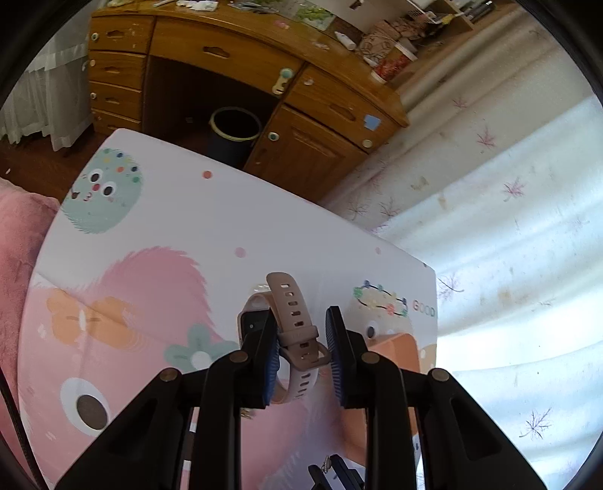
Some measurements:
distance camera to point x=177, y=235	232 millimeters
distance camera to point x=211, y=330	220 millimeters
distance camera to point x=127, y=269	193 millimeters
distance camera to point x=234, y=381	65 millimeters
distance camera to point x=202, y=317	219 millimeters
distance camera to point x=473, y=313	338 millimeters
